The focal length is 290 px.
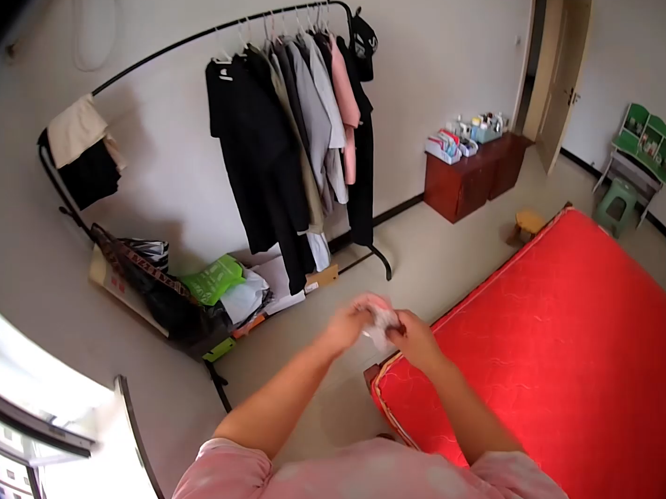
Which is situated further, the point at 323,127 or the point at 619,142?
the point at 619,142

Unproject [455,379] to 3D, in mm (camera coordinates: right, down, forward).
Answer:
(196, 213, 407)

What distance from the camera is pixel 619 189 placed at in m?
1.499

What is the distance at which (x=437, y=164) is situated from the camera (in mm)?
1823

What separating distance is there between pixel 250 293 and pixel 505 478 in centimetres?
132.6

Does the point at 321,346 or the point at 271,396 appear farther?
the point at 321,346

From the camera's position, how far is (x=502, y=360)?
3.110 feet

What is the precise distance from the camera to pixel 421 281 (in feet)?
5.826

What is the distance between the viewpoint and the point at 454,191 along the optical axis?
1.841 meters

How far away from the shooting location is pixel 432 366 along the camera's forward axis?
0.427m

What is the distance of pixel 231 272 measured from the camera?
134.8 centimetres

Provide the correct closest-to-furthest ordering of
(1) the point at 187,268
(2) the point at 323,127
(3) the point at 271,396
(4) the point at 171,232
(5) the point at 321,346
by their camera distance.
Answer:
(3) the point at 271,396 → (5) the point at 321,346 → (2) the point at 323,127 → (4) the point at 171,232 → (1) the point at 187,268

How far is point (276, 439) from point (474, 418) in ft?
1.045

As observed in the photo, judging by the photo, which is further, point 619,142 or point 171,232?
point 619,142

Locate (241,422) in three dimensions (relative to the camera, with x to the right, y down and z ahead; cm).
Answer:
(-13.6, 23.4, 33.3)

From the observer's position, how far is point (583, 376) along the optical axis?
29.72 inches

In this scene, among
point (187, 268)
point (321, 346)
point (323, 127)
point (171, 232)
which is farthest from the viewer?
point (187, 268)

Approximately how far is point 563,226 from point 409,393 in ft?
4.486

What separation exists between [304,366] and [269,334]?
1.340m

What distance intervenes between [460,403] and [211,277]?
135.5 cm

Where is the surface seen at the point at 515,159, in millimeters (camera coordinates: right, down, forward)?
(1595, -845, 2110)

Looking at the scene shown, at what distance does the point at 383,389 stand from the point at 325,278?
0.763m

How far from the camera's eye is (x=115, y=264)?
92.4 cm
